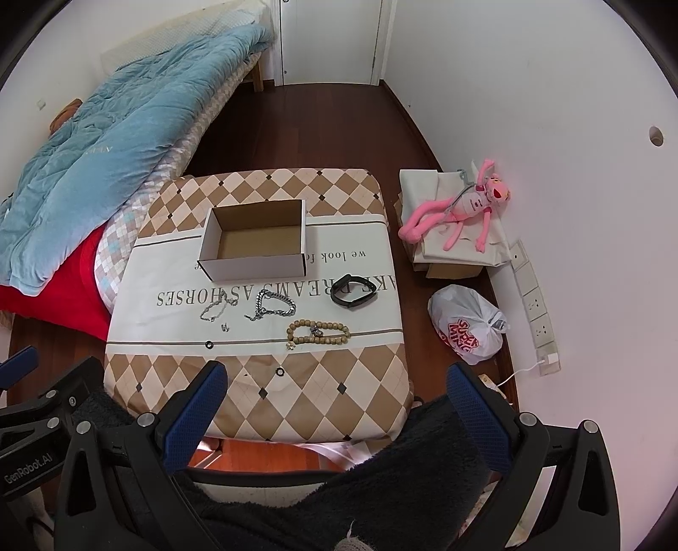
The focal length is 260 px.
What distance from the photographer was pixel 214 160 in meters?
1.262

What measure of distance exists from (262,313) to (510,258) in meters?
0.809

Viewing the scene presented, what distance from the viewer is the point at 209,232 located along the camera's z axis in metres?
0.425

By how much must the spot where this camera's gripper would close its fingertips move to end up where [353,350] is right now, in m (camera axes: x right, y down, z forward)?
(0.025, 0.061, 0.277)

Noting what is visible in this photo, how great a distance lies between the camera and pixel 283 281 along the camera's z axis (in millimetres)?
452

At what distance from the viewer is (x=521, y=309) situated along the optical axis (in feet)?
2.349

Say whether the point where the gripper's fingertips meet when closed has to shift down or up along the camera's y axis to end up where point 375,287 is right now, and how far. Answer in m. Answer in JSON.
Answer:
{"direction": "up", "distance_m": 0.039}

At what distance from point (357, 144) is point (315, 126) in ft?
1.066

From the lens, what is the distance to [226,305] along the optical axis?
16.79 inches

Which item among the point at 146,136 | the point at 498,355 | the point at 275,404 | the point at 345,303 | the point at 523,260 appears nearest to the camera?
the point at 275,404

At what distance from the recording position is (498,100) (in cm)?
61.6

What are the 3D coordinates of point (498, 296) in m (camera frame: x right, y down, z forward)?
(0.607, 0.031, 0.846)

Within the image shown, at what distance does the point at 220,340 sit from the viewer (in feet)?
1.306

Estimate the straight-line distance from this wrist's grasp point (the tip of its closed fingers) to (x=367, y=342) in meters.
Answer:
0.292

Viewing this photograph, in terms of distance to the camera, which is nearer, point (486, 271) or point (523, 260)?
point (523, 260)

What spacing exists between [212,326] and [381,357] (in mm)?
288

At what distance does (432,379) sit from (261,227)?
2.344 ft

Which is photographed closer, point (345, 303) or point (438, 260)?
point (345, 303)

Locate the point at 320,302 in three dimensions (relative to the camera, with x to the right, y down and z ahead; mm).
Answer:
(-27, 23, 439)

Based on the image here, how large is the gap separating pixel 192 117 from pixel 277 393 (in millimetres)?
878

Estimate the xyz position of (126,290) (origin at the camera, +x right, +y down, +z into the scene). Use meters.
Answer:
(-0.443, 0.005, 0.423)

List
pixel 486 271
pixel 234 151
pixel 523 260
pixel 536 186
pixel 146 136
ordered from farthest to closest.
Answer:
pixel 234 151, pixel 486 271, pixel 523 260, pixel 536 186, pixel 146 136

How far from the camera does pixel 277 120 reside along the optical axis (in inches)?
57.79

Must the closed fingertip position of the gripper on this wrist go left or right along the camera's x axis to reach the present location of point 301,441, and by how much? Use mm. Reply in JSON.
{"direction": "left", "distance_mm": 55}

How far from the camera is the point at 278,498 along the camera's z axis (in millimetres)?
307

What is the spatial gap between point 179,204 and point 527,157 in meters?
1.002

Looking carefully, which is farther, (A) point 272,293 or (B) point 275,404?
(A) point 272,293
